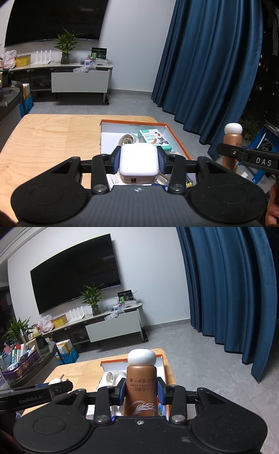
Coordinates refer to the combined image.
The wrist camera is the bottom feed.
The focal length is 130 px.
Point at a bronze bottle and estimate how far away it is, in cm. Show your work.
Pixel: (141, 387)
Edge pixels: (126, 382), (156, 382)
Size in the image = 156 - 126 = 30 px
Physical size ~ 2.9 cm
Depth = focal length * physical size / size in the image = 130 * 2.9 / 30 = 12.6 cm
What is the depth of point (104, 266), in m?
1.382
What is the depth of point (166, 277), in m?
1.536
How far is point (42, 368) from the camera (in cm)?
55.9
